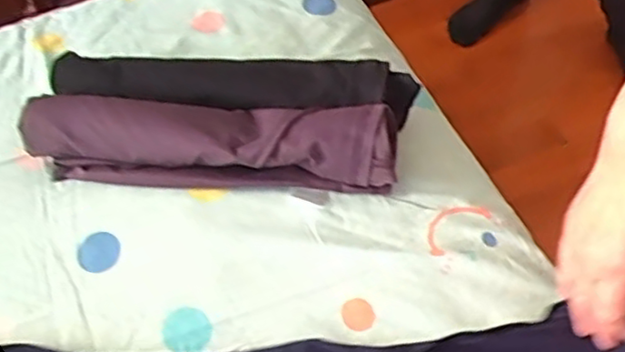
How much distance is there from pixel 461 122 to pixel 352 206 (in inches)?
32.30

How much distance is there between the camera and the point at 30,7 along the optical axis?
126.9 centimetres

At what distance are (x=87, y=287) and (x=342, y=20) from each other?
0.457m

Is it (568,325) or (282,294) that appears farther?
(282,294)

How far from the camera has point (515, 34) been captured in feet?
5.241

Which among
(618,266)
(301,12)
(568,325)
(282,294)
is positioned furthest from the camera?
(301,12)

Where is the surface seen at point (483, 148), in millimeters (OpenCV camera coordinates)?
(352, -56, 1424)

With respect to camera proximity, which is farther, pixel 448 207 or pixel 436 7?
pixel 436 7

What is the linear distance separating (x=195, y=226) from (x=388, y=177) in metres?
0.193

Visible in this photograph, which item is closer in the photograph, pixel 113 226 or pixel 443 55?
pixel 113 226

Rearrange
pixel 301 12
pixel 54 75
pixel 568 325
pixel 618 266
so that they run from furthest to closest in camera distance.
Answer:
pixel 301 12, pixel 54 75, pixel 568 325, pixel 618 266

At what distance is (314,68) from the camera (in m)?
0.729

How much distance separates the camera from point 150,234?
0.677 meters

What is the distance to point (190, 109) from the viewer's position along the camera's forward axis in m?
0.709

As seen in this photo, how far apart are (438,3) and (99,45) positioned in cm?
101.9

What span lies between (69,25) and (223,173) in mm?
380

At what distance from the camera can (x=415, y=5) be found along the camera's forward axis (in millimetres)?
1663

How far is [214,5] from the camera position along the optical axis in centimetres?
90.1

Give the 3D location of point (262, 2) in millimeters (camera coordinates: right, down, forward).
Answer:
(-65, -227, 902)

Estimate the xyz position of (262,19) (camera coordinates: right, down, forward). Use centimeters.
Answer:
(-6.3, -19.9, 87.9)

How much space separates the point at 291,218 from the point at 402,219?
0.110 m

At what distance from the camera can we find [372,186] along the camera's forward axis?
2.228ft

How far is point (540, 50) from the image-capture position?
158.5 centimetres
